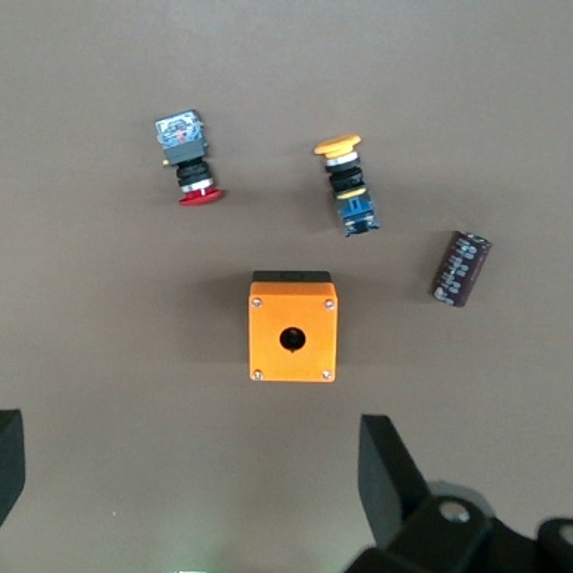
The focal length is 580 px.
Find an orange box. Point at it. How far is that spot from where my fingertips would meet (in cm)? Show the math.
Where the fingertips would meet: at (196, 428), depth ≈ 16.4 cm
Orange box: at (295, 305), depth ≈ 47.1 cm
Forward = object depth - fingertip depth = 47.1 - 16.4 = 30.7 cm
Right of the fingertips ≈ 6.1 cm
Down from the fingertips ≈ 1.1 cm
Straight-line distance = √(forward² + right² + down²) = √(30.7² + 6.1² + 1.1²) = 31.3 cm
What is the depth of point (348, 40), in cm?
47.3
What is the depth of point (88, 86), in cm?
49.9
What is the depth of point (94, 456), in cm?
59.8
